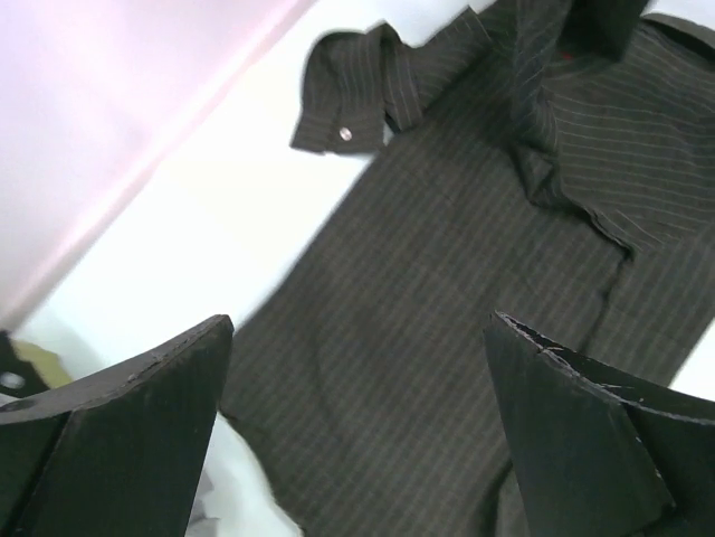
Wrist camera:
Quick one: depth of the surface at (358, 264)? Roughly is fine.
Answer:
46 cm
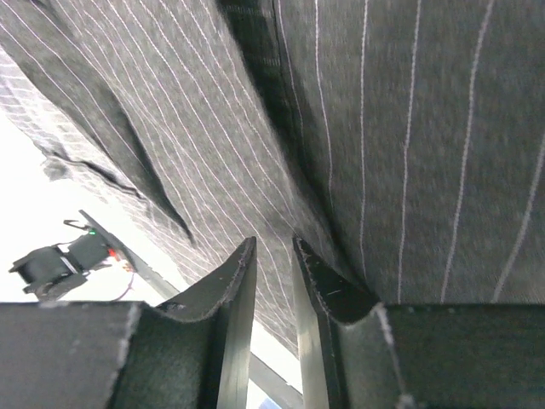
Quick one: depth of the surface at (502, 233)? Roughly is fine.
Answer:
7 cm
